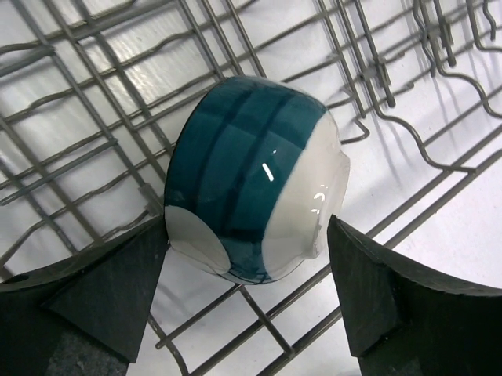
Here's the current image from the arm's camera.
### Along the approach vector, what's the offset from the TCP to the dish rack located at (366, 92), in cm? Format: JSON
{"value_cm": 15.1}

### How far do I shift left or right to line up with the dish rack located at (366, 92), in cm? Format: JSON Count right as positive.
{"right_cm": 9.9}

